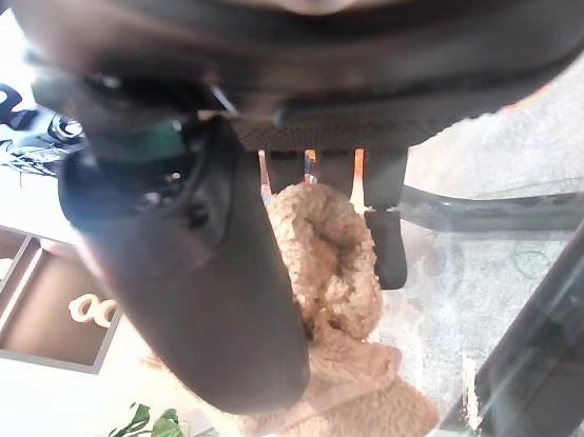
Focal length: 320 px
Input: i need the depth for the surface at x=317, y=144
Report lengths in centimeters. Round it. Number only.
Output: 8
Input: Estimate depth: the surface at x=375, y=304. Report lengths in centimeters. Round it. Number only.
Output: 8
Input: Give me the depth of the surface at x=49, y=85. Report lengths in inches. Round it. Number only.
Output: 2
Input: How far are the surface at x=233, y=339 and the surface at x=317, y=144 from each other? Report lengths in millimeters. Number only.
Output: 49
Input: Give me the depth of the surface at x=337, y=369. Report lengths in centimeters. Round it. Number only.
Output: 9
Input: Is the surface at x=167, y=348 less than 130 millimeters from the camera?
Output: yes
